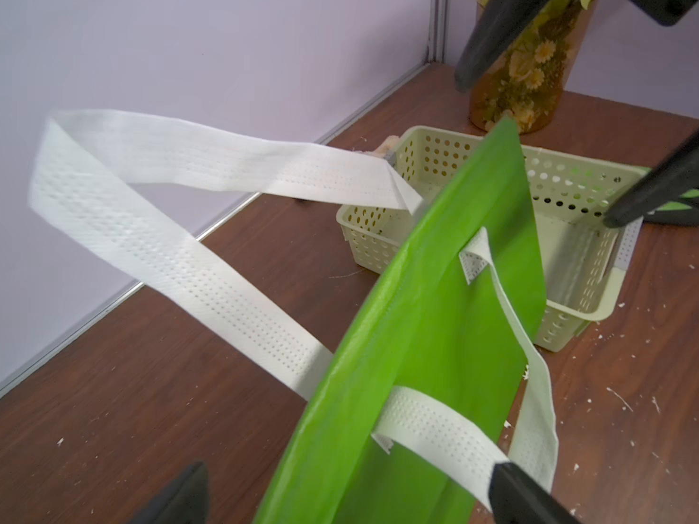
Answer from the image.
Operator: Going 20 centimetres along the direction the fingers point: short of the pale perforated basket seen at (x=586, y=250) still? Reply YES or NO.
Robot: YES.
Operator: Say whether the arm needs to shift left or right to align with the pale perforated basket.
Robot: Right.
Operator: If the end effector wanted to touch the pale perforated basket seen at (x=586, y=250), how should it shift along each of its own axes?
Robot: Right 30.3 centimetres; down 5.3 centimetres; forward 31.2 centimetres.
